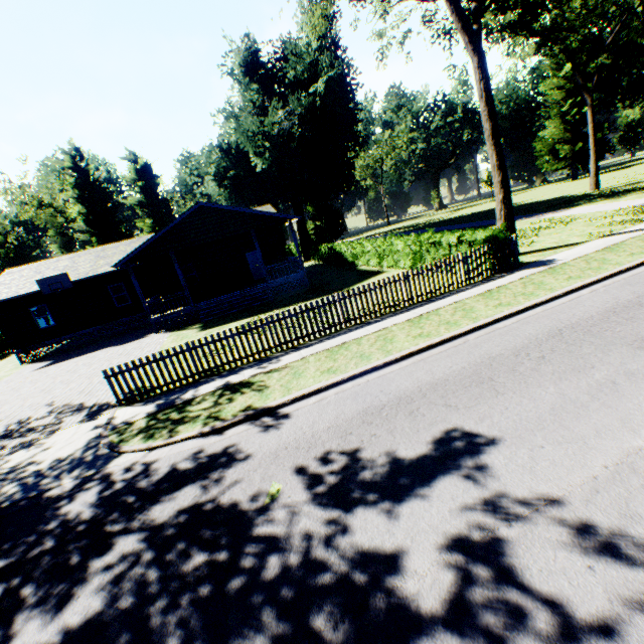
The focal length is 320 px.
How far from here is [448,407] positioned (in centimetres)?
561

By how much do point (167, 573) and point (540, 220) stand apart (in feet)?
88.3

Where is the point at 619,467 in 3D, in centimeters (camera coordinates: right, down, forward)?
(343, 168, 371)

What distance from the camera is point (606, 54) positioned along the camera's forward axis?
2720 cm

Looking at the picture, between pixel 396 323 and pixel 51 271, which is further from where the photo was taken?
pixel 51 271

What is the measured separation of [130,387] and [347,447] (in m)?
7.42

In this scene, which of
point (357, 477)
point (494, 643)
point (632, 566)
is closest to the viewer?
point (494, 643)

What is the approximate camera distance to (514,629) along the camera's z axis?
8.61ft

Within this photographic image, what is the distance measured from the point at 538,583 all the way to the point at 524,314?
23.0 feet

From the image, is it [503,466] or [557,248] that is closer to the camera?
[503,466]

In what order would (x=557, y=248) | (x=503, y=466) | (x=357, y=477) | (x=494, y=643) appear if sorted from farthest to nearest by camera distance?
(x=557, y=248) → (x=357, y=477) → (x=503, y=466) → (x=494, y=643)

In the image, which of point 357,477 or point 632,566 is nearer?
point 632,566

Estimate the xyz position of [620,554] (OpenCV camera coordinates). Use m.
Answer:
(2.70, 2.11, 2.91)

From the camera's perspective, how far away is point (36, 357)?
72.7ft

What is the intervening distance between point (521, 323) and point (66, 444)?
11.8 m

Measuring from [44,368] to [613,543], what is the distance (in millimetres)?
24680

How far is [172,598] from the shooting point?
3.64 metres

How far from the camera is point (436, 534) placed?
3529 mm

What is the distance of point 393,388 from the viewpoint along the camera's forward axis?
666 centimetres

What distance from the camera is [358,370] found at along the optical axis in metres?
7.62

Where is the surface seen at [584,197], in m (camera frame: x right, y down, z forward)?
(23.32, -11.05, 28.64)

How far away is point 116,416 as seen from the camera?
8.92 meters

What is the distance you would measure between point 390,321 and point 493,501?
22.9 ft
